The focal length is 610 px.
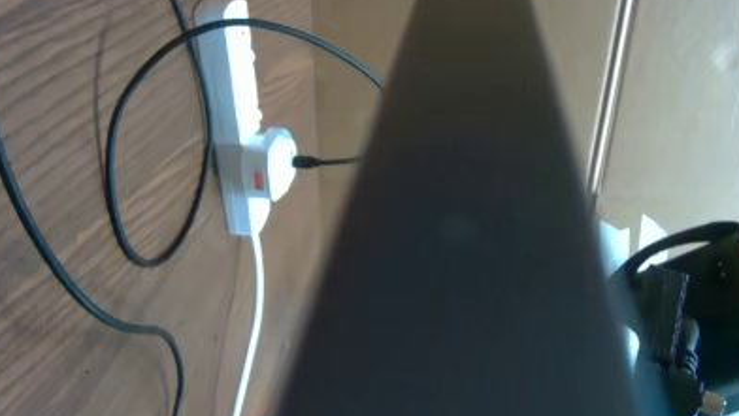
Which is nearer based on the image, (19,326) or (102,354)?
(19,326)

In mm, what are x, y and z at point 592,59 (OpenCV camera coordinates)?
(327, -217, 875)

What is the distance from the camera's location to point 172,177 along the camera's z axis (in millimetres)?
456

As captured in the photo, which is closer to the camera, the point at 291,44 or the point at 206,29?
the point at 206,29

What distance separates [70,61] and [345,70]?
2.043 feet

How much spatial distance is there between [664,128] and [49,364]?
870mm

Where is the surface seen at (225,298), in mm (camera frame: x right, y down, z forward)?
(-130, 83, 572)

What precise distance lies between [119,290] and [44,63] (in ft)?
0.47

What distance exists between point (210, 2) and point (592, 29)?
0.58 meters

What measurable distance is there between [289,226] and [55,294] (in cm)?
48.4

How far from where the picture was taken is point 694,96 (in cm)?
87.8

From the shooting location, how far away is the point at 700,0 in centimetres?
82.3

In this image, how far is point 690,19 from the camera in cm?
83.4

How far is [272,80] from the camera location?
0.71 metres

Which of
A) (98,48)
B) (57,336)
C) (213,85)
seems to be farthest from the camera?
(213,85)

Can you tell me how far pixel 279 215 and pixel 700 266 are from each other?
58.1 centimetres

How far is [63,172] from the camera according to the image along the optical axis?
0.33m

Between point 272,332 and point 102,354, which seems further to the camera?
point 272,332

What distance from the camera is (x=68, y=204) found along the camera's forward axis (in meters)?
0.33

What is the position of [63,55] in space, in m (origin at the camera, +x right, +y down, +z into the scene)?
(-0.152, -0.076, 0.325)

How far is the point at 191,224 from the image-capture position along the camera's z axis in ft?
1.61

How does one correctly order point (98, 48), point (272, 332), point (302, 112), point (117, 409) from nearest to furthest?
point (98, 48)
point (117, 409)
point (272, 332)
point (302, 112)

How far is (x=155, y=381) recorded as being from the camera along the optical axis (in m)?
0.44
